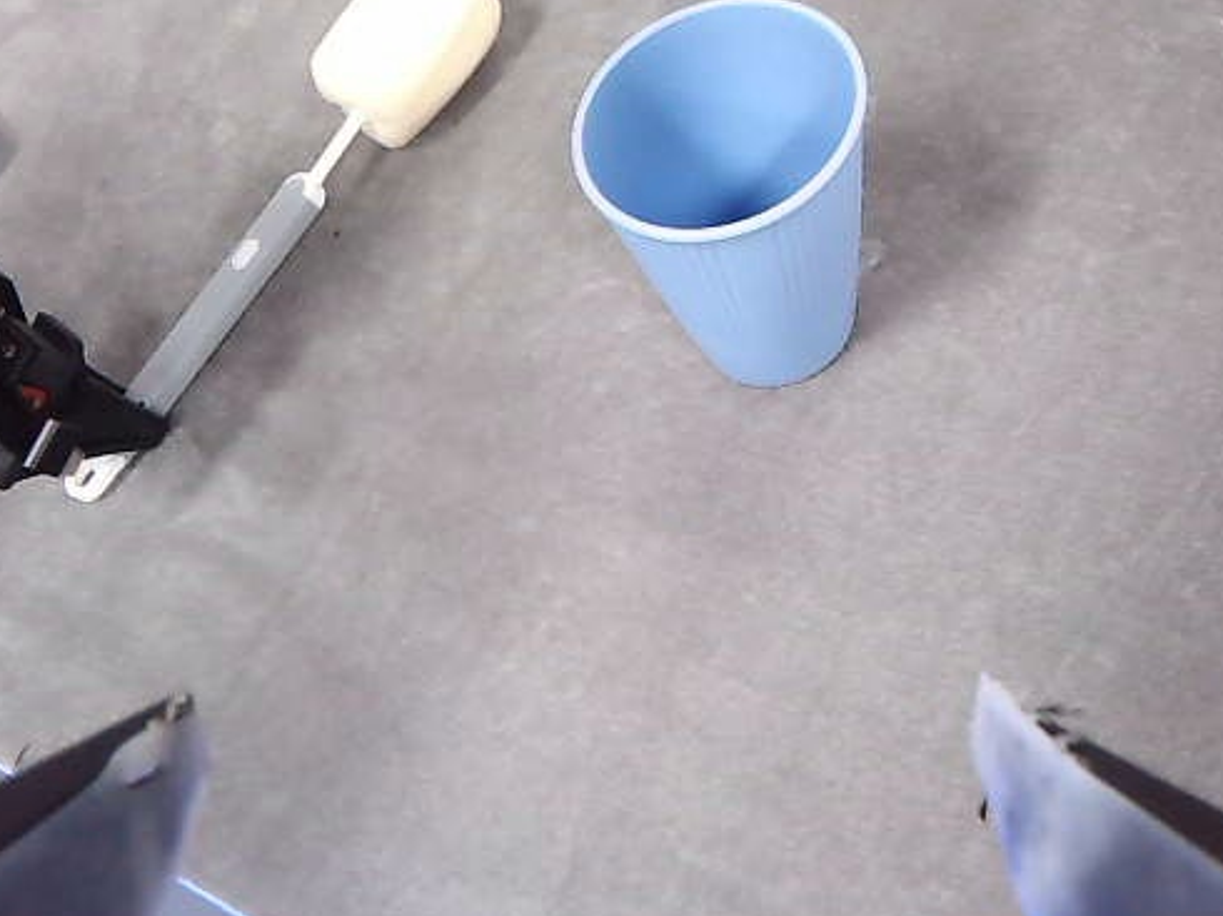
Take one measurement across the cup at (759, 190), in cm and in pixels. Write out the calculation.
Physical size: about 8.0 cm
Edge pixels: (581, 184), (862, 195)
Size in the image = sqrt((862 - 581)^2 + (195 - 184)^2) = 281 px
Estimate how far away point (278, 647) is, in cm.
41.9
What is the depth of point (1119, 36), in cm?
41.0
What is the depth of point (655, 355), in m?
0.418
